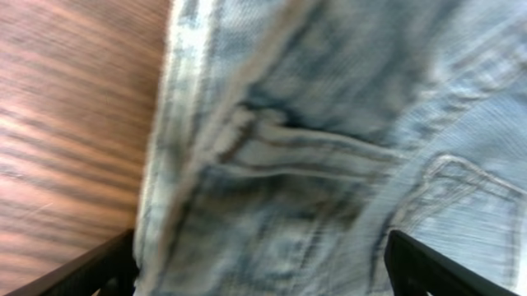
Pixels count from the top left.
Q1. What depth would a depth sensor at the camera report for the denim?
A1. 0.103 m

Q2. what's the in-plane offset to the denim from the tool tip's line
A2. right by 0.030 m, up by 0.032 m

